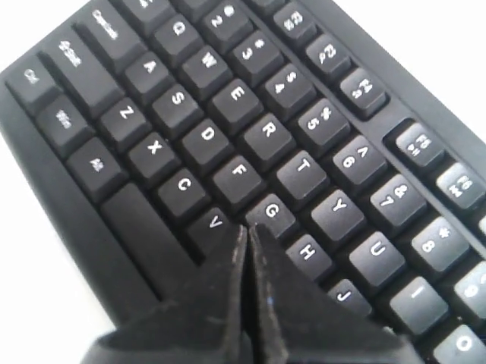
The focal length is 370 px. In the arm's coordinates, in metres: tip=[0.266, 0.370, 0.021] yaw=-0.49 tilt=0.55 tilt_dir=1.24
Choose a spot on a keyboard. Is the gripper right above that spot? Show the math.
Keyboard: at (164, 123)
Where the gripper would land: (249, 269)
Gap right in the image: about -0.034 m
Gap up in the image: about 0.055 m
Image right, in the arm's axes = (cos(yaw), sin(yaw)) = (cos(-0.49), sin(-0.49)) = (0.882, -0.471)
Image up, in the arm's axes = (-sin(yaw), cos(yaw)) = (0.471, 0.882)
Move = gap right * image right + gap up * image up = -0.034 * (0.882, -0.471) + 0.055 * (0.471, 0.882) = (-0.004, 0.065) m
Target = tip + move = (0.266, 0.370) + (-0.004, 0.065) = (0.262, 0.435) m
Distance to move = sqrt((-0.004)^2 + 0.065^2) = 0.065 m
Lined up (within 0.02 m)? 0.065 >= 0.02, so no
